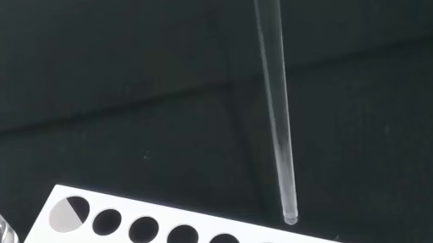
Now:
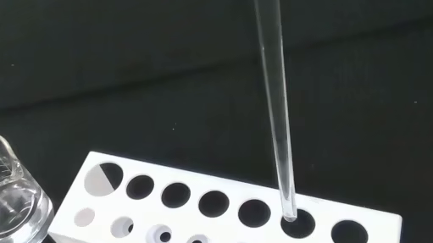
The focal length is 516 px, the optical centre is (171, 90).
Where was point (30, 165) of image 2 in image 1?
out of view
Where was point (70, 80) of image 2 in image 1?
[40, 107]
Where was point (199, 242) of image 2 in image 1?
out of view
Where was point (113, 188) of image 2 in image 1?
[81, 222]
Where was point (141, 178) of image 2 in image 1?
[108, 212]
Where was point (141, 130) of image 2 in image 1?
[112, 159]
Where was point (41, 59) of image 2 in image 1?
[11, 85]
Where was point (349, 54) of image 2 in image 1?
[321, 79]
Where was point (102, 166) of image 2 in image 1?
[69, 199]
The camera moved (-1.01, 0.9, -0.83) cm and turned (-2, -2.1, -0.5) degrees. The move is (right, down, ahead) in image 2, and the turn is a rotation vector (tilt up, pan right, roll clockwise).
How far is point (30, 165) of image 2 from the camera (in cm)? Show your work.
In image 1: out of view, so can't triangulate
Depth by eye ~ 53.3 cm
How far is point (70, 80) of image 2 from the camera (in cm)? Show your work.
In image 1: (40, 107)
Lens distortion: small
Without the rotation = (40, 107) rotated by (2, 2.1, 0.5) degrees = (60, 88)
Disparity in x = 60 - 70 = -10 px
Pixels from centre = 60 - 171 = -111 px
Depth = (focal length * move right - pixels from centre * move ahead) / disparity = (516 * (-1.01) - (-111) * (-0.83)) / (-10) = (-521.16 - 92.13) / (-10) = -613.29 / (-10) = 61.3 cm
